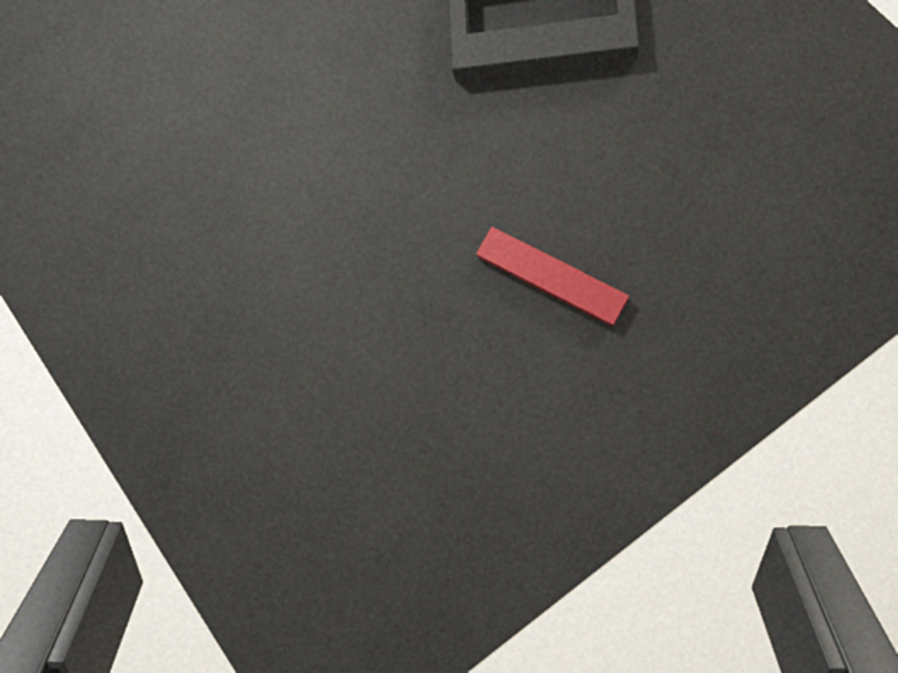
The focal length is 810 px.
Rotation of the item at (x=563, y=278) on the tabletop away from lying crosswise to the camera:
30 deg
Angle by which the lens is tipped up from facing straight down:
14 deg
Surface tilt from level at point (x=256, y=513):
0 deg
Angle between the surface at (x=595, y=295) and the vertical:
90 deg
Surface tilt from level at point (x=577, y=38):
0 deg
